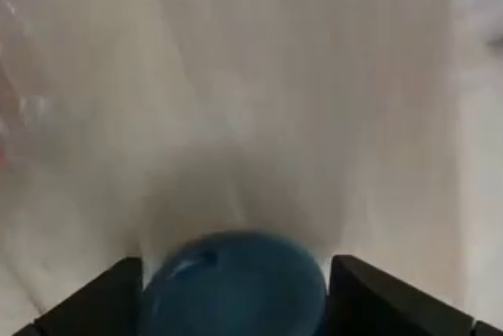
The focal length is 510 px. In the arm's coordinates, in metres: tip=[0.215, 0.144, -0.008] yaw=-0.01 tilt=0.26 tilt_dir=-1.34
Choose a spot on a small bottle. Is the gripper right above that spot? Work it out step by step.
Small bottle: at (233, 310)
Going straight down, the gripper lands at: (247, 282)
Error right in the picture ≈ -0.005 m
Error up in the picture ≈ 0.009 m (measured parallel to the ground, though from here the point appears below the landing spot)
Picture right, in the arm's axes = (cos(yaw), sin(yaw)) = (cos(-0.01), sin(-0.01)) = (1.000, -0.010)
Picture up, in the arm's axes = (-sin(yaw), cos(yaw)) = (0.010, 1.000)
Move = error right * picture right + error up * picture up = -0.005 * (1.000, -0.010) + 0.009 * (0.010, 1.000) = (-0.005, 0.009) m
Goal = tip + move = (0.215, 0.144) + (-0.005, 0.009) = (0.210, 0.153) m
Distance to move = sqrt((-0.005)^2 + 0.009^2) = 0.010 m
Lined up (within 0.02 m)? 0.010 < 0.02, so yes
